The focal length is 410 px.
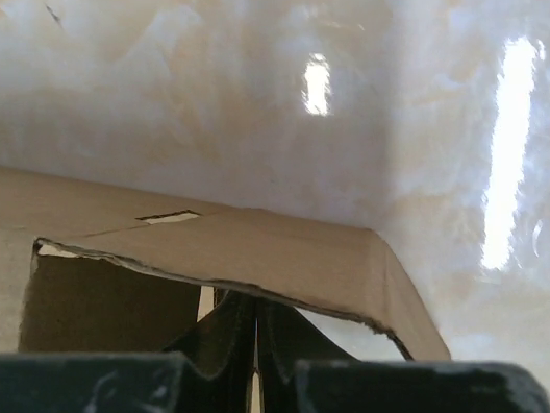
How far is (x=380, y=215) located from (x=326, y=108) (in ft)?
0.129

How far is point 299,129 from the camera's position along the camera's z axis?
136 mm

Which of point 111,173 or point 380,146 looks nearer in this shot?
point 380,146

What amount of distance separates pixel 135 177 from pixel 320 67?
82mm

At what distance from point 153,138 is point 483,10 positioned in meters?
0.112

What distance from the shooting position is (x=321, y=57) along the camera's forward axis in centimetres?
12.6

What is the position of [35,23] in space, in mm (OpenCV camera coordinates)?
(-88, -67, 150)

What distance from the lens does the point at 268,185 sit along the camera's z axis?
0.145 m

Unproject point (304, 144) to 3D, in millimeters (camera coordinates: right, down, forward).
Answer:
(10, -21, 137)

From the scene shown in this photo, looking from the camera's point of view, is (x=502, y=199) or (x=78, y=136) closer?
(x=502, y=199)

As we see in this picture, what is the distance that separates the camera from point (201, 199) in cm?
15.4

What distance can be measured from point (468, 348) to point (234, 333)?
9.9cm

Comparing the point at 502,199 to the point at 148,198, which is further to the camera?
the point at 148,198

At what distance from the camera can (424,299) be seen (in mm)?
143

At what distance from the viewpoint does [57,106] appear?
159 mm

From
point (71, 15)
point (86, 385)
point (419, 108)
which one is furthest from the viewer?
point (71, 15)

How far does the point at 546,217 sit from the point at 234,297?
96mm

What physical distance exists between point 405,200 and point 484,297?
0.141ft

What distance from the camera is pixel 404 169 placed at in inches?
5.13

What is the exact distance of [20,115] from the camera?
0.543ft

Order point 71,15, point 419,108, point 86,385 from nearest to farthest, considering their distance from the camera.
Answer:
point 86,385 < point 419,108 < point 71,15

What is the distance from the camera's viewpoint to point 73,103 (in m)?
0.157

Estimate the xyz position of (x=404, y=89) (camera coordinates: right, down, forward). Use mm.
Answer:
(38, -35, 123)
